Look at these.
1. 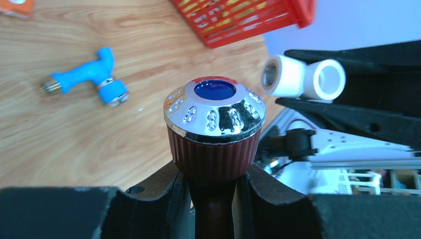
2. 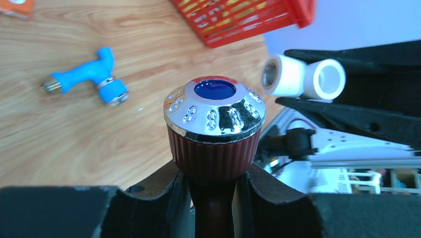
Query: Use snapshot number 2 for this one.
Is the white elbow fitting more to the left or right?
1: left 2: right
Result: 2: right
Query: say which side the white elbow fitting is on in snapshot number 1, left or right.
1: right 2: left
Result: 1: right
